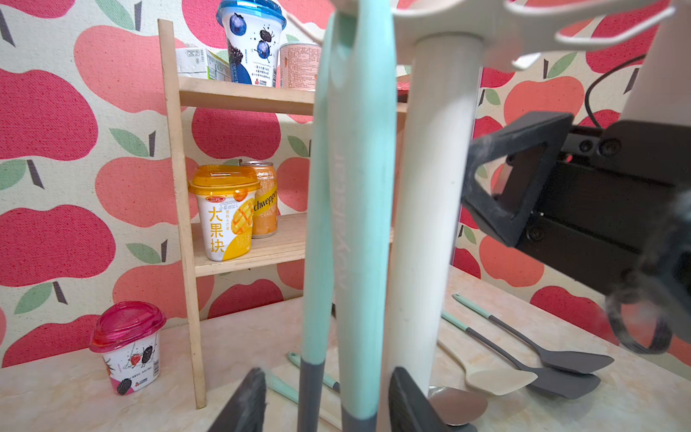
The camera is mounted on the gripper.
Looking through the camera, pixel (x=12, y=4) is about 39cm away.
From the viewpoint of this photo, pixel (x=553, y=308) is 78cm away.
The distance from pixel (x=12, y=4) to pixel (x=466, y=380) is 90cm.
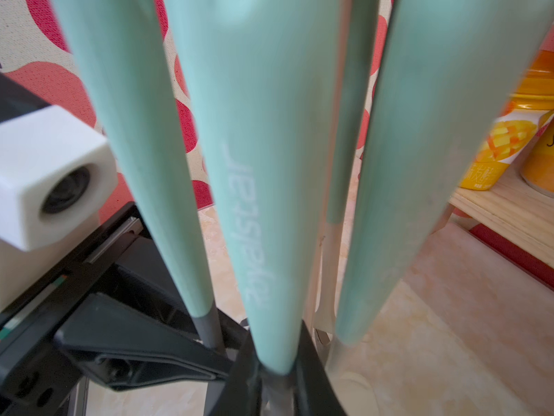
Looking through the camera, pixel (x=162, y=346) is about 11cm away.
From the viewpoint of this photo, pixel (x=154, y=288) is 12cm away.
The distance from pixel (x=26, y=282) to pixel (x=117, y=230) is 5cm.
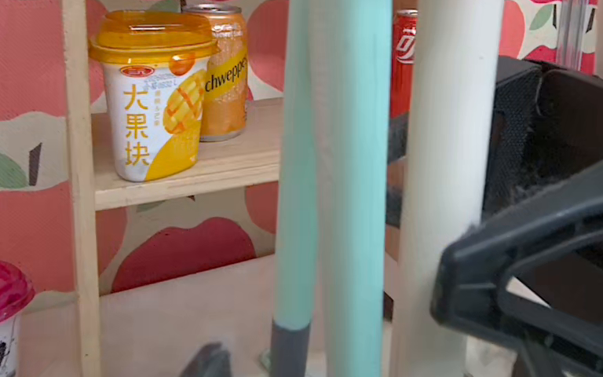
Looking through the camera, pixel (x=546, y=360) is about 9cm away.
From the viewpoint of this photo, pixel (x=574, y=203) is 10cm away.
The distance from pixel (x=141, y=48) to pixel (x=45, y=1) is 28cm.
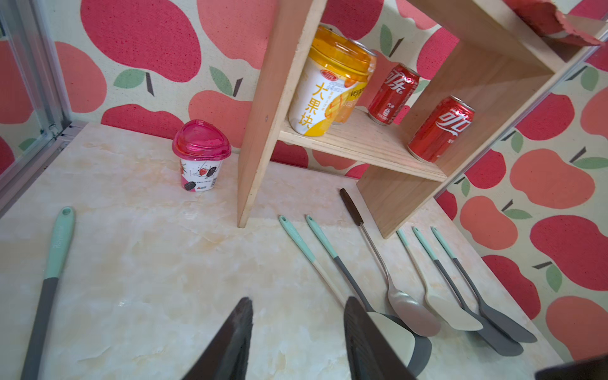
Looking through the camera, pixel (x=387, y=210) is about 57cm away.
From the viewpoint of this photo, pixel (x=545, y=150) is 64cm away.
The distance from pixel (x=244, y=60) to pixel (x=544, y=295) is 99cm.
